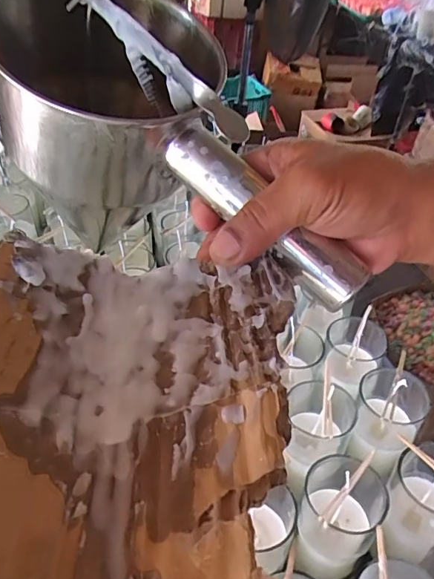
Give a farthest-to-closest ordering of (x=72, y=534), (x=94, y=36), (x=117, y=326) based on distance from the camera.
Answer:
(x=94, y=36) → (x=117, y=326) → (x=72, y=534)

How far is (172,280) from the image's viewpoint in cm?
23.7

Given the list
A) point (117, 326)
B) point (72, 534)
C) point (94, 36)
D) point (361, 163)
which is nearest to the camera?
point (72, 534)

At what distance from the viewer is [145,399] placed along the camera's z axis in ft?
0.60

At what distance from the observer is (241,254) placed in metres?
0.24

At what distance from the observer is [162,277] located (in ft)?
0.78

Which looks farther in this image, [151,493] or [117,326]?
[117,326]

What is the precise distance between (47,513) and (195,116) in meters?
0.20

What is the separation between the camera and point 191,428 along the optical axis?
17.4 centimetres

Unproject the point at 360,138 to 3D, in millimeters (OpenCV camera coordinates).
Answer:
(724, -758, 2424)

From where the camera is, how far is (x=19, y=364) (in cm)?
17.6

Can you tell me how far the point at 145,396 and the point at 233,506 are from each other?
5.3 cm

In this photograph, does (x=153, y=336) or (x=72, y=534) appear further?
(x=153, y=336)

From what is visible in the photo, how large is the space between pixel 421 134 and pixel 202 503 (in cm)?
236.8

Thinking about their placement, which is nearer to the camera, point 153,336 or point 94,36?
point 153,336

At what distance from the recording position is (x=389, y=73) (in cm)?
225.7

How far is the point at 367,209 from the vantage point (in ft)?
0.75

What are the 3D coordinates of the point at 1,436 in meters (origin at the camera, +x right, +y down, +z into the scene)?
(-0.069, 0.047, 0.154)

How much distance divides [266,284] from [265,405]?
0.08m

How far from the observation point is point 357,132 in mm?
2466

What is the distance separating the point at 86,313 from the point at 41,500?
8.1cm

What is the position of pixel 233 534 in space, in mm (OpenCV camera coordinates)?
(5, 75, 145)

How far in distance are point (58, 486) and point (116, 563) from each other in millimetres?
29
